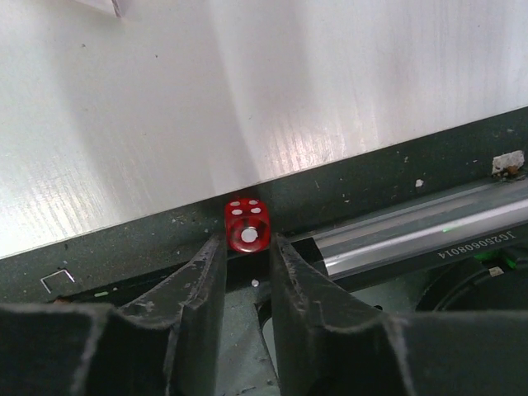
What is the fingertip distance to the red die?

0.9 centimetres

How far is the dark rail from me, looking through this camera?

15.8 centimetres

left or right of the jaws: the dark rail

right

